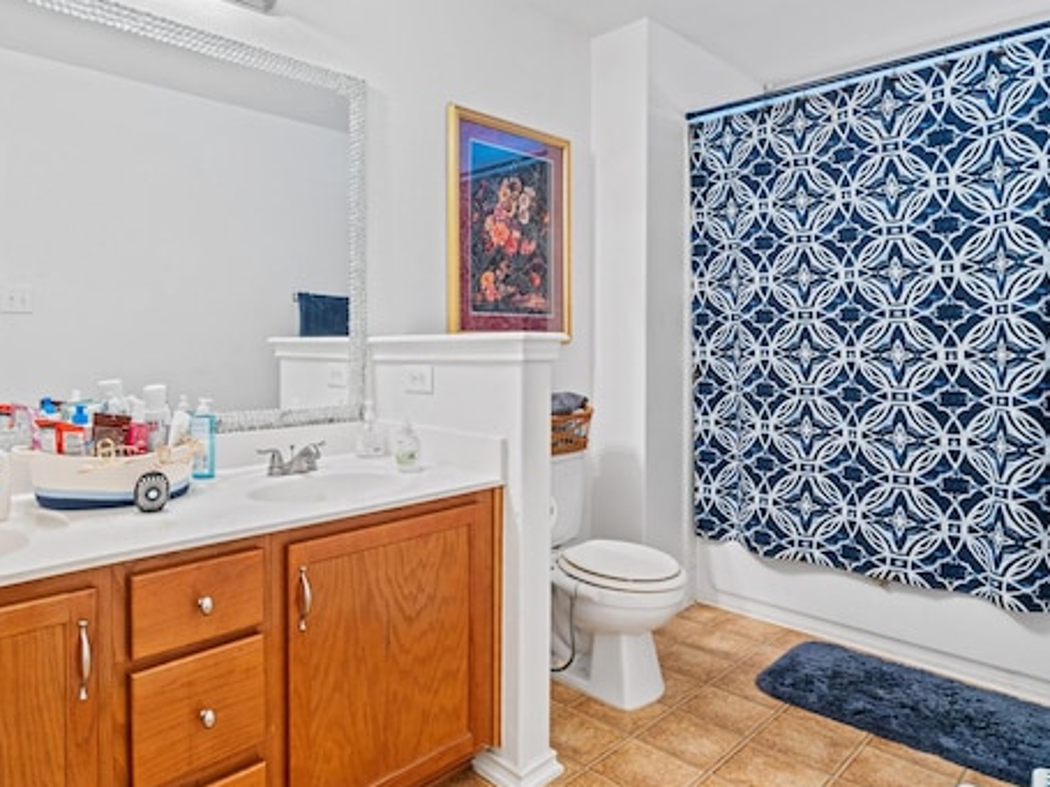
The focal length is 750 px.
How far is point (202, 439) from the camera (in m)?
1.782
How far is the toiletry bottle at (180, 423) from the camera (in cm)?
169.2
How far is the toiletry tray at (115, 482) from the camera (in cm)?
149.0
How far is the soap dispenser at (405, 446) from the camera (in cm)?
198.1
